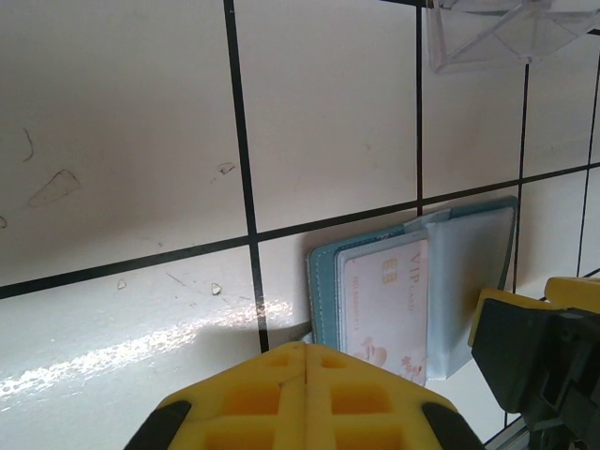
Can you measure pixel 487,378 to pixel 529,274? Give it in cm. Round it. Answer in JSON.
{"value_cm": 11}

What depth would a depth sensor at the camera report for pixel 316,292? Give it in cm. Round it. Answer in JSON.
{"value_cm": 17}

Please give distance of pixel 316,292 from pixel 81,225. Give it in cm. Round it. Answer in JSON.
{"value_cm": 10}

I'm trying to figure out if pixel 191,267 or pixel 16,25 is closer to the camera. Which? Answer in JSON.
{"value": "pixel 16,25"}

